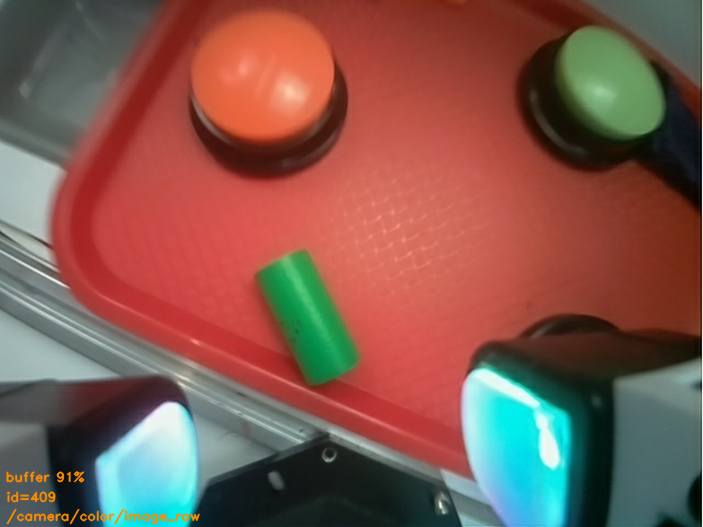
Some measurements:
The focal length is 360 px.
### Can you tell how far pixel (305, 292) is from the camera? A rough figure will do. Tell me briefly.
I'd say 176 mm.

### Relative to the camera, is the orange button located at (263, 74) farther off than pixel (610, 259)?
No

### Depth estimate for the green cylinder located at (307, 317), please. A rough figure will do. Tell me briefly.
Roughly 175 mm from the viewpoint.

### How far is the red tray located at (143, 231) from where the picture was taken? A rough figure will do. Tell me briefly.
About 198 mm from the camera.

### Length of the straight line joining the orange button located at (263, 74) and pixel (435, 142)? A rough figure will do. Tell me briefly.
Straight line: 105 mm.

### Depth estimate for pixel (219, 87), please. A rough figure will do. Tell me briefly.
It's about 175 mm away.

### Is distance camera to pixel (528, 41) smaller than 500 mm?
Yes

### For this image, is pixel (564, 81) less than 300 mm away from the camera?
Yes

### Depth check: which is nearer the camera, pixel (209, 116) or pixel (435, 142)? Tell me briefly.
Going with pixel (209, 116).

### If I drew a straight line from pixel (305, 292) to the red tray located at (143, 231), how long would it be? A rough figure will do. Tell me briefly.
My estimate is 100 mm.

